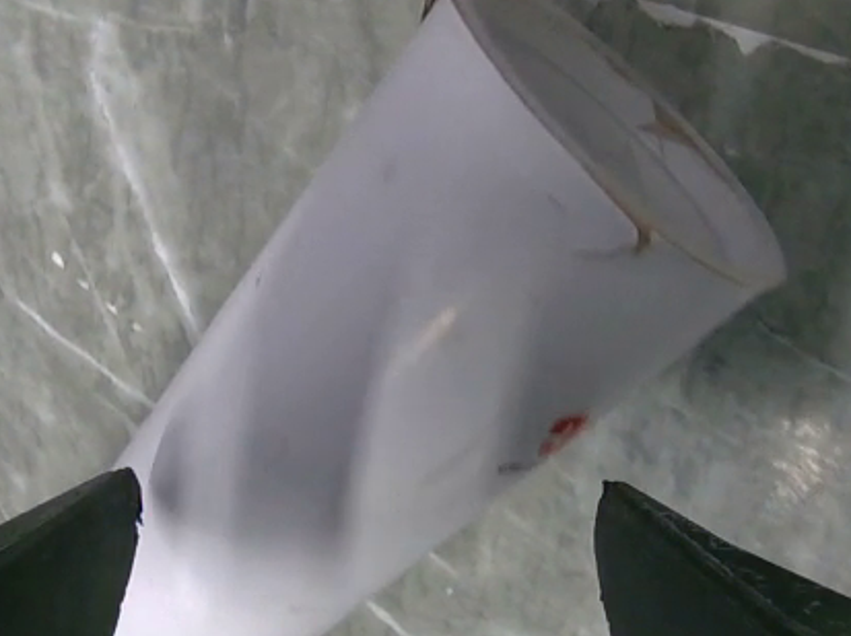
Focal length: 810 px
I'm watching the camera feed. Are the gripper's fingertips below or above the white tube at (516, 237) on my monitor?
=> below
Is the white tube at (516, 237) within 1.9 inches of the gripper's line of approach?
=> no
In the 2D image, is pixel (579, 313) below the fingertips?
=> no
